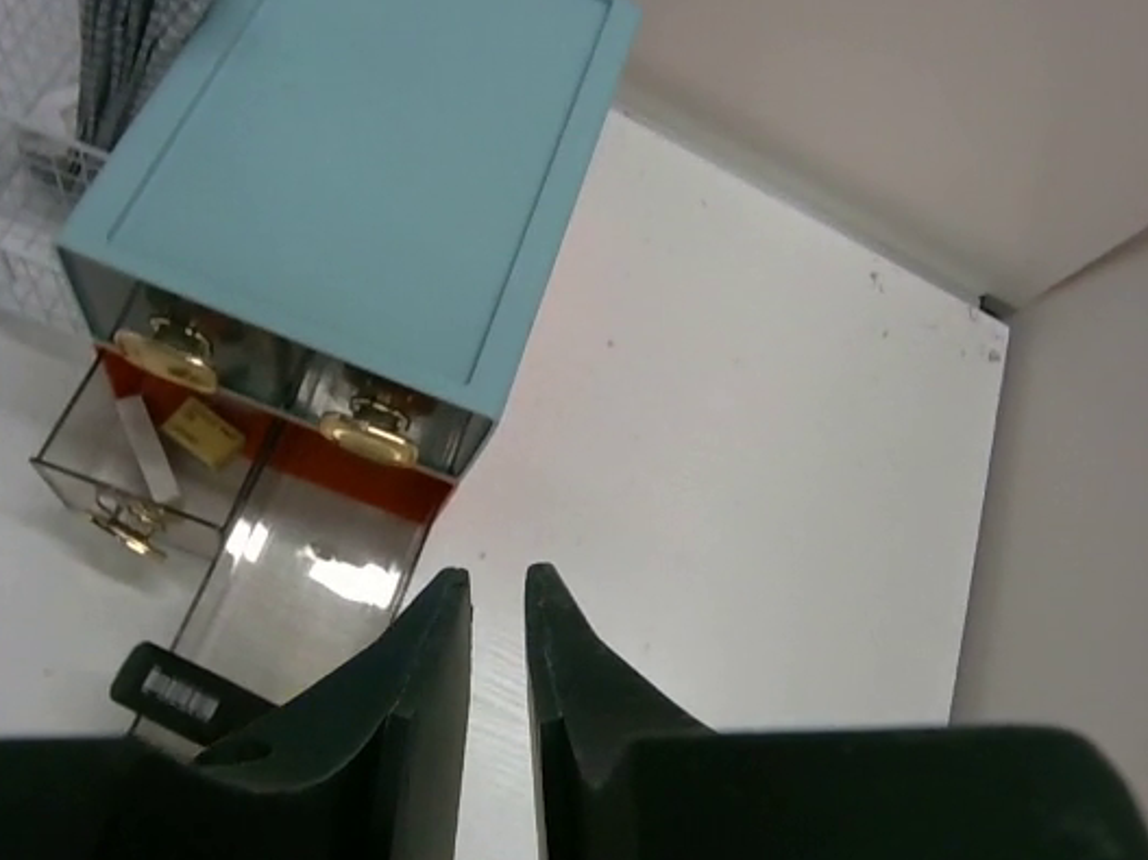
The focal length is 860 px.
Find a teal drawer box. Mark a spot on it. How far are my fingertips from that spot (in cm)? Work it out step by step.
Where the fingertips would meet: pixel (498, 583), depth ≈ 14.9 cm
Teal drawer box: pixel (319, 231), depth ≈ 31.6 cm
Ahead = object depth − fingertip depth = 31.6 − 14.9 = 16.7 cm
Right of the fingertips ≈ -7.2 cm
Down from the fingertips ≈ -10.8 cm
Straight-line distance = √(ahead² + right² + down²) = √(16.7² + (-7.2)² + (-10.8)²) = 21.2 cm
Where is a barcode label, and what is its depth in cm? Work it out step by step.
Pixel: (160, 684)
Edge pixels: (145, 678), (214, 712)
Size in the image = √((214 − 145)² + (712 − 678)²) = 77 px
True size ≈ 2.9 cm
Distance = focal length × true size ÷ size in the image = 860 × 2.9 ÷ 77 = 32.4 cm
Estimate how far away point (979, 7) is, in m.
0.465
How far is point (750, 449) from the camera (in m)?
0.515
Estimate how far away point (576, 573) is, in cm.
45.7
